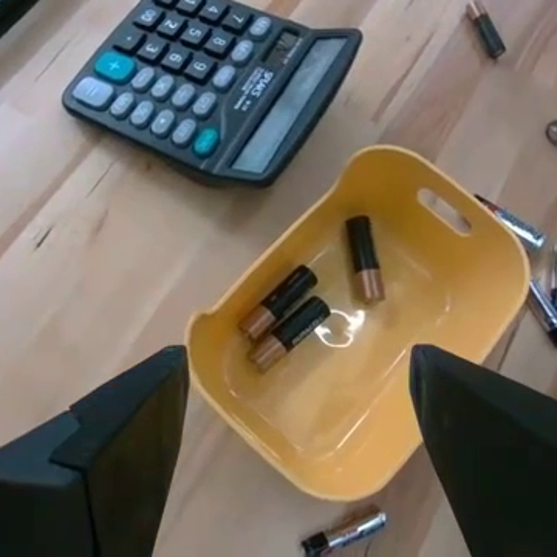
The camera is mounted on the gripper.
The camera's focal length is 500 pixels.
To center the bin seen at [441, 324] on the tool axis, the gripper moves 3.5 inches right and 2.4 inches down.
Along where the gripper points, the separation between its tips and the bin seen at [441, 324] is 6.2 inches.
